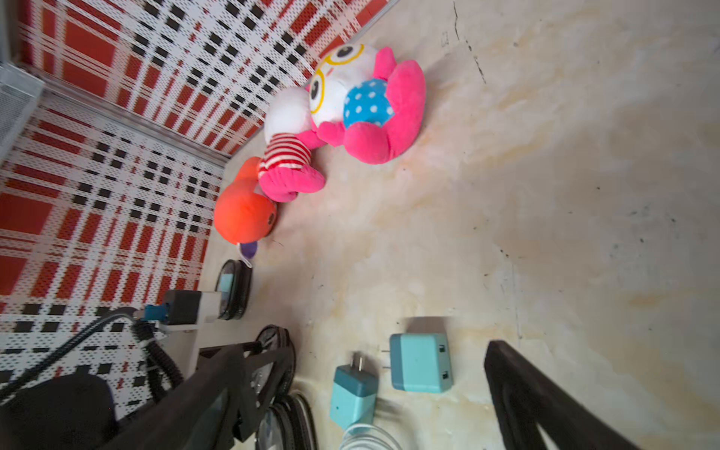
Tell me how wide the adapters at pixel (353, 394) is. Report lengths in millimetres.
I'd estimate 45 mm.
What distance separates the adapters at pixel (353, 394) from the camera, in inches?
Roughly 9.4 in.
